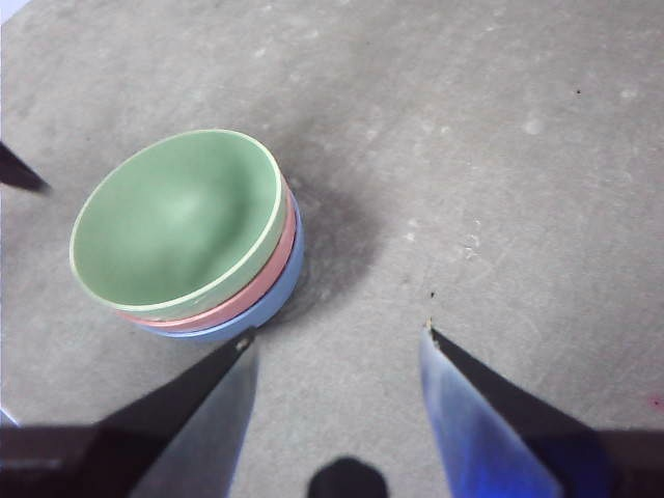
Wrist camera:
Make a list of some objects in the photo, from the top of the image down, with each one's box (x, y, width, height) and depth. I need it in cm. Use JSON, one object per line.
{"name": "green bowl", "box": [70, 130, 216, 190], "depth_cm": 40.3}
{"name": "pink bowl", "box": [119, 190, 178, 142], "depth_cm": 31.3}
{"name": "blue bowl", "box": [138, 198, 166, 143], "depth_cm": 33.5}

